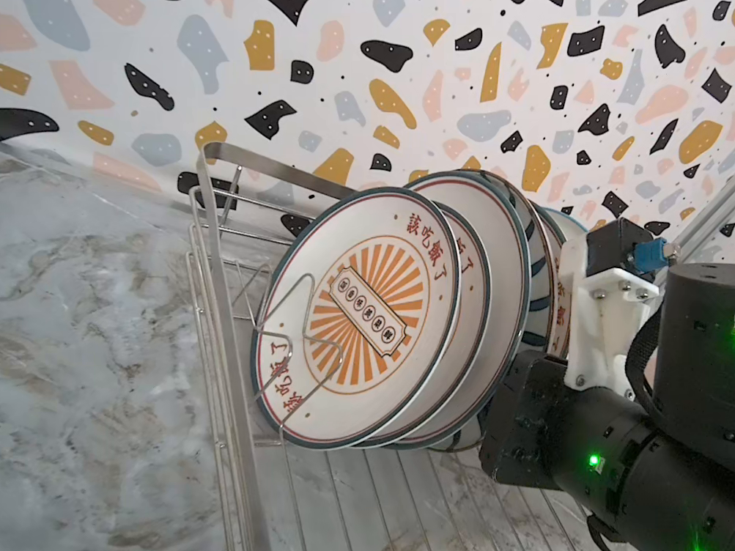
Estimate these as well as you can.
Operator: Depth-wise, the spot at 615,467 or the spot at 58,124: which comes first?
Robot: the spot at 615,467
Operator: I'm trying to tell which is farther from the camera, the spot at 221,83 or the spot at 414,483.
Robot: the spot at 221,83
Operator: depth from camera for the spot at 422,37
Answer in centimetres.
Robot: 49.6 centimeters
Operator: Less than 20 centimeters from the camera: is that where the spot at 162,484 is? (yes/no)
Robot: no
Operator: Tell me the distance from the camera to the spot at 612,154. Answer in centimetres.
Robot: 62.4 centimeters
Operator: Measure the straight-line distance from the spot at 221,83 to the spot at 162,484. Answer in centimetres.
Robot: 33.3 centimeters
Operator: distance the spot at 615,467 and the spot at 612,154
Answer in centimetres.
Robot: 53.3 centimeters
